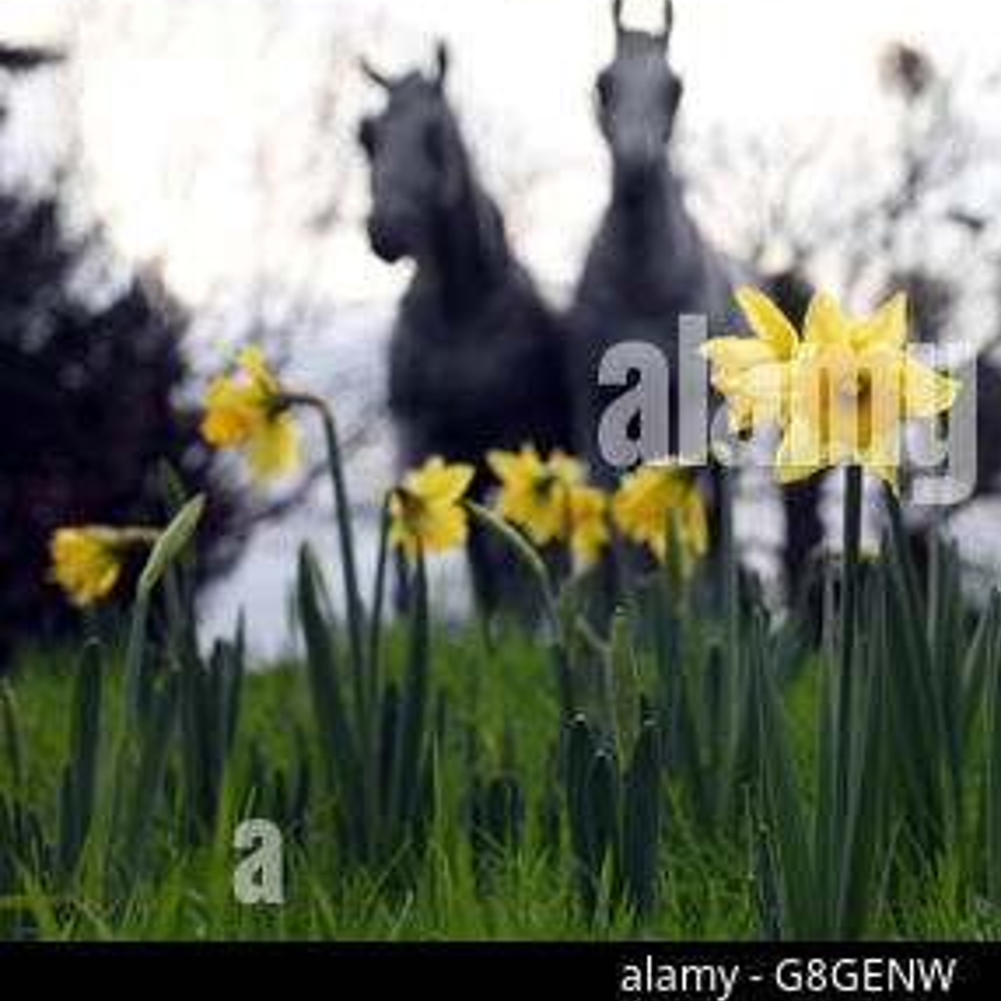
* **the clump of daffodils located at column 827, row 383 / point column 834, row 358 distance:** 12mm
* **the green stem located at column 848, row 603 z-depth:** 982mm
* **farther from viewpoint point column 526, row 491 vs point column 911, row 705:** Point column 526, row 491
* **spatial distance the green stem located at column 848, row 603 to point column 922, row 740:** 145mm
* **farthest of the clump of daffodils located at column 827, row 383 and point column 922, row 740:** Point column 922, row 740
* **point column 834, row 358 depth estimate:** 947mm
